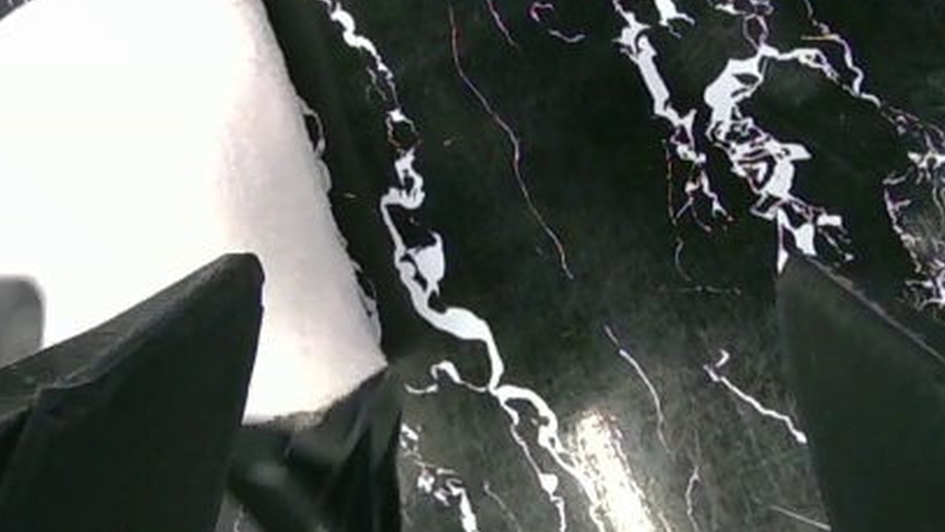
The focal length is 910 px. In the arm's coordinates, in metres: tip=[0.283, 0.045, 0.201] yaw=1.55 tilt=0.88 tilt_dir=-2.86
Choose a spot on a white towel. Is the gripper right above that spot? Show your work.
White towel: pixel (107, 140)
Spot straight below the gripper: (704, 193)
Gap right in the picture ≈ -0.263 m
Gap up in the picture ≈ 0.021 m
Picture right, in the arm's axes = (cos(yaw), sin(yaw)) = (cos(1.55), sin(1.55)) = (0.021, 1.000)
Picture up, in the arm's axes = (-sin(yaw), cos(yaw)) = (-1.000, 0.021)
Move = gap right * picture right + gap up * picture up = -0.263 * (0.021, 1.000) + 0.021 * (-1.000, 0.021) = (-0.027, -0.263) m
Goal = tip + move = (0.283, 0.045) + (-0.027, -0.263) = (0.256, -0.218) m
Distance to move = sqrt((-0.027)^2 + (-0.263)^2) = 0.264 m
Lined up (within 0.02 m)? 0.264 >= 0.02, so no
